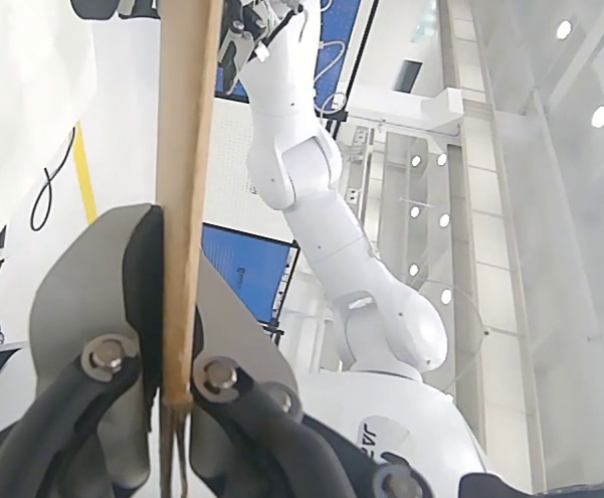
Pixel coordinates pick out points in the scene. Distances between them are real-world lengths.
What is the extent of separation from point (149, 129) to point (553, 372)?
4215 mm

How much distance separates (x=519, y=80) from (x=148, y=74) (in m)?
4.926

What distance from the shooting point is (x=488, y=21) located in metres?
6.702

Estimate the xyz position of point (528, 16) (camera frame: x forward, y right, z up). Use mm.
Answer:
(6308, 2609, 2718)

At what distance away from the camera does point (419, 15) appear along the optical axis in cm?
676.3

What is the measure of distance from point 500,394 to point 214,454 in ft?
17.679

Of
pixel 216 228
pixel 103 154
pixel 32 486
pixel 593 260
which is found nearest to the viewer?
pixel 32 486

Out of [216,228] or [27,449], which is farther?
[216,228]

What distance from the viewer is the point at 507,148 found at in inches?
242.55

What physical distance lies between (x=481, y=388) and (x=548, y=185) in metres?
2.143

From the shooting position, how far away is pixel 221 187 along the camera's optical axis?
168.87 inches

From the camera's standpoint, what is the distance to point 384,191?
6.804 metres

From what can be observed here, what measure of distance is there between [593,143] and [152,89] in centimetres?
431.3

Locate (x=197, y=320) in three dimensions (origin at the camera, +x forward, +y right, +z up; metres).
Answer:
(0.101, -0.022, -0.015)

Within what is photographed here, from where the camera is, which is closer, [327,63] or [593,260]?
[327,63]

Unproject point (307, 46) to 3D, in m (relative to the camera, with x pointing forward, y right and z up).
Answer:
(0.550, 0.006, 0.224)

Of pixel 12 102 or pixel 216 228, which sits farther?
pixel 216 228

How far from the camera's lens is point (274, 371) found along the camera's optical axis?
3.76 inches

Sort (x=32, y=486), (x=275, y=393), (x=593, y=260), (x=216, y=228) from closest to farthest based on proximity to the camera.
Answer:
(x=32, y=486), (x=275, y=393), (x=216, y=228), (x=593, y=260)

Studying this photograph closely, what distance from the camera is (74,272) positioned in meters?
0.106

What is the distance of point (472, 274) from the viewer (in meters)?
5.528

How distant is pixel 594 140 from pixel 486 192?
3.608ft

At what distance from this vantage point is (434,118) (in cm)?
634.8
